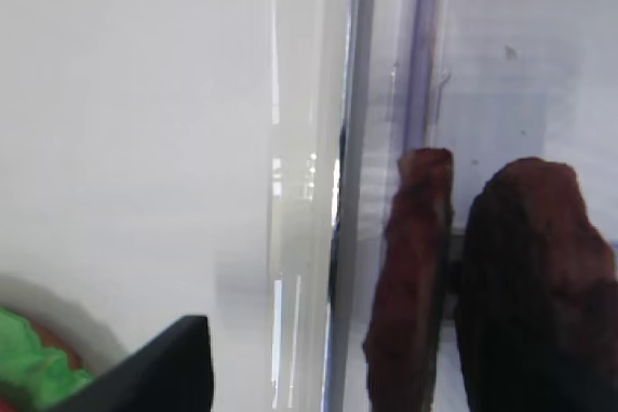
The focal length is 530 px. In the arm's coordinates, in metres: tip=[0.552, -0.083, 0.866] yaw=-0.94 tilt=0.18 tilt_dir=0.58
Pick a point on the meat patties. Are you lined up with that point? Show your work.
Meat patties: pixel (493, 321)
Where the gripper would land: (343, 265)
Offset right in the image ~ 0.031 m
Offset up in the image ~ 0.009 m (measured parallel to the ground, though from here the point appears below the landing spot)
Image right, in the arm's axes = (cos(yaw), sin(yaw)) = (cos(-0.94), sin(-0.94)) = (0.590, -0.808)
Image up, in the arm's axes = (-sin(yaw), cos(yaw)) = (0.808, 0.590)
Move = offset right * image right + offset up * image up = 0.031 * (0.590, -0.808) + 0.009 * (0.808, 0.590) = (0.026, -0.020) m
Goal = tip + move = (0.552, -0.083) + (0.026, -0.020) = (0.578, -0.103) m
Distance to move = sqrt(0.026**2 + (-0.020)**2) = 0.033 m
Lined up (within 0.02 m)? 0.033 >= 0.02, so no
